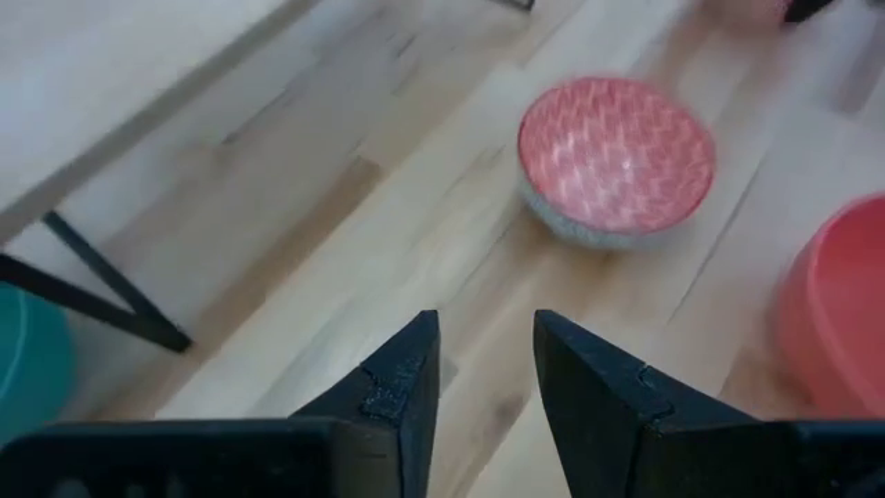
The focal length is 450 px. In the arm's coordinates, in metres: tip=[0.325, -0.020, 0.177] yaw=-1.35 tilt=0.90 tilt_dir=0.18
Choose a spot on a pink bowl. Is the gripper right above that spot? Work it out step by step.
Pink bowl: at (844, 270)
Spot straight below the gripper: (449, 446)
Offset right in the picture ≈ 0.248 m
Offset up in the picture ≈ 0.097 m
Picture right, in the arm's axes = (cos(yaw), sin(yaw)) = (cos(-1.35), sin(-1.35)) = (0.219, -0.976)
Picture up, in the arm's axes = (-sin(yaw), cos(yaw)) = (0.976, 0.219)
Move = offset right × picture right + offset up × picture up = 0.248 × (0.219, -0.976) + 0.097 × (0.976, 0.219) = (0.149, -0.221) m
New position = tip + move = (0.325, -0.020) + (0.149, -0.221) = (0.474, -0.241) m
Distance to move = √(0.149² + (-0.221)²) = 0.267 m
Lined up (within 0.02 m)? 0.267 ≥ 0.02, so no
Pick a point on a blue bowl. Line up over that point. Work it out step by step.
Blue bowl: at (35, 336)
Spot straight below the gripper: (449, 446)
Offset right in the picture ≈ -0.226 m
Offset up in the picture ≈ 0.045 m
Picture right, in the arm's axes = (cos(yaw), sin(yaw)) = (cos(-1.35), sin(-1.35)) = (0.219, -0.976)
Picture up, in the arm's axes = (-sin(yaw), cos(yaw)) = (0.976, 0.219)
Move = offset right × picture right + offset up × picture up = -0.226 × (0.219, -0.976) + 0.045 × (0.976, 0.219) = (-0.006, 0.230) m
New position = tip + move = (0.325, -0.020) + (-0.006, 0.230) = (0.319, 0.210) m
Distance to move = √((-0.006)² + 0.230²) = 0.230 m
Lined up to begin with (within 0.02 m)? 0.230 ≥ 0.02, so no
